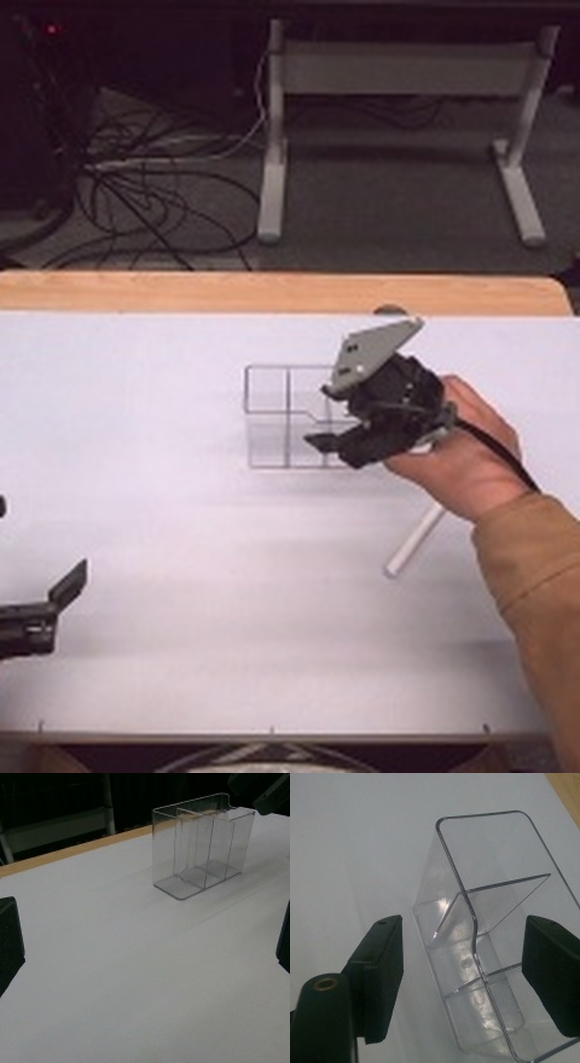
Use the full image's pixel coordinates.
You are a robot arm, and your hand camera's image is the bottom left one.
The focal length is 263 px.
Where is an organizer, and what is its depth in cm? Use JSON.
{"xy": [201, 846], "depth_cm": 31.2}
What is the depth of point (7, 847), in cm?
165.8
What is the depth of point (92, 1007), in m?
0.219
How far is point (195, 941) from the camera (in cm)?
27.6
